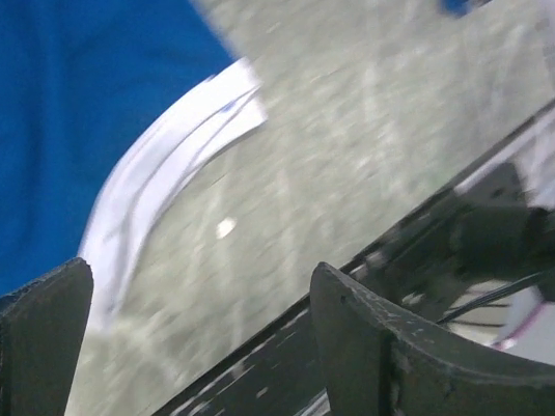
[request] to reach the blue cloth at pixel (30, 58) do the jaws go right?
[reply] no
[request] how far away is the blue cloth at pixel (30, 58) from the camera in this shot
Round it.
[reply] approximately 9 in
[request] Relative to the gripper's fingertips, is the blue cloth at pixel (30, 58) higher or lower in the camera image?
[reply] higher
